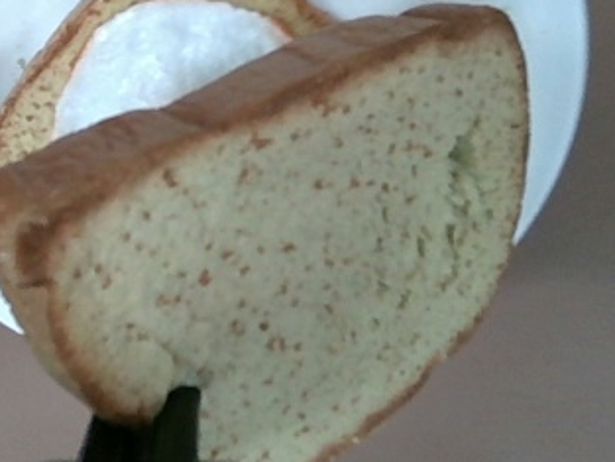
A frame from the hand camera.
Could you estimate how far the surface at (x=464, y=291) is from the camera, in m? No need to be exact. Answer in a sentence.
The estimated depth of the surface at (x=464, y=291) from the camera is 0.21 m.

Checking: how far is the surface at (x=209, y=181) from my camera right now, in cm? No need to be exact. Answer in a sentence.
Along the camera's viewing axis, the surface at (x=209, y=181) is 13 cm out.

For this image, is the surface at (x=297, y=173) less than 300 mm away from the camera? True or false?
True

